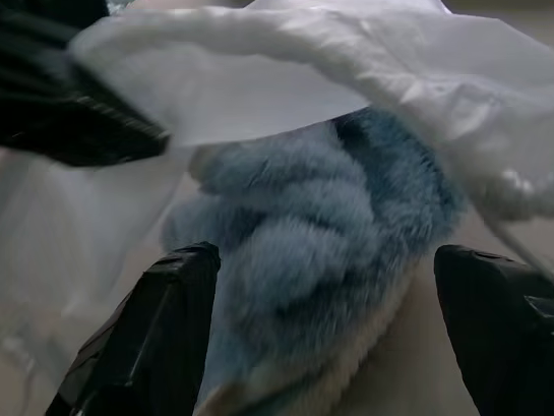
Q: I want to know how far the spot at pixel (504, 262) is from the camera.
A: 0.077 m
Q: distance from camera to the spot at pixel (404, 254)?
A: 0.095 m
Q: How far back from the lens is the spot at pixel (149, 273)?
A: 0.076 m
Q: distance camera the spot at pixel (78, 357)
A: 0.062 m
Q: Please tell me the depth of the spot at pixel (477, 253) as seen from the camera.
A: 0.086 m
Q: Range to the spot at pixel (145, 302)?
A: 0.067 m
